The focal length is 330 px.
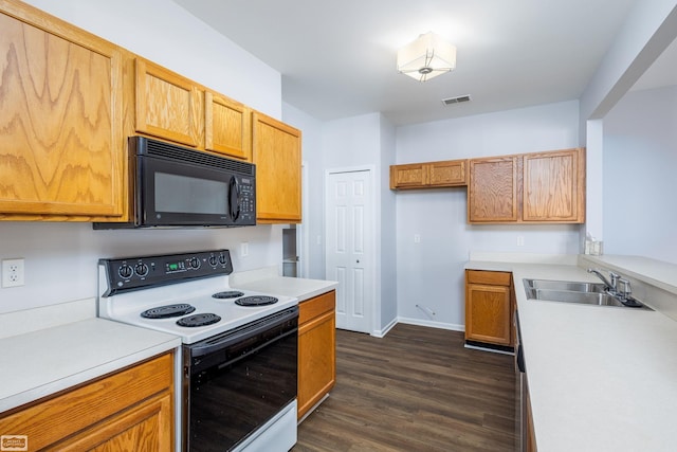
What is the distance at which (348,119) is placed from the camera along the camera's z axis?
13.2 feet

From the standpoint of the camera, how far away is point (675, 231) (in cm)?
323

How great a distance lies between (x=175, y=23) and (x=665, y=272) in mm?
3217

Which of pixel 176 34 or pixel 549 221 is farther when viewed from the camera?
pixel 549 221

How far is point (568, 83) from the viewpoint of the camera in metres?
3.03

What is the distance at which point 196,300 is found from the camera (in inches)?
75.7

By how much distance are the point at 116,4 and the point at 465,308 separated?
12.0 ft

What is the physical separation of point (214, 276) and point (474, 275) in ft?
8.44

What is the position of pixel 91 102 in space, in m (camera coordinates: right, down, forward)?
(-0.98, -0.49, 1.32)

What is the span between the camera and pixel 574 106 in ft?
11.4

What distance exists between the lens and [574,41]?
2338 millimetres

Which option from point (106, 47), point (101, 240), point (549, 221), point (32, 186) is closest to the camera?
point (32, 186)

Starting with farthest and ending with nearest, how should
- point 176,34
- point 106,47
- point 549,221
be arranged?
point 549,221
point 176,34
point 106,47

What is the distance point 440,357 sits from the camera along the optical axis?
325 cm

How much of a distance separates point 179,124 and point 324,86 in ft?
5.75

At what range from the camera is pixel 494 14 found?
203 centimetres

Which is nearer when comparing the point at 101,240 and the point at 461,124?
the point at 101,240

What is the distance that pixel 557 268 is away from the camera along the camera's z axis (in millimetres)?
3225

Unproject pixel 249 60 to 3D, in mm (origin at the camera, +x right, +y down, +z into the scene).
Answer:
(-681, -1257, 2529)

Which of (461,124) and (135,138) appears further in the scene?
(461,124)

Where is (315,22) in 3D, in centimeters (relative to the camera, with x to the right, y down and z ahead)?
(-15, -131, 214)

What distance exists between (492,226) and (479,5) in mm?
2500

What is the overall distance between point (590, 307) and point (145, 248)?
242 cm
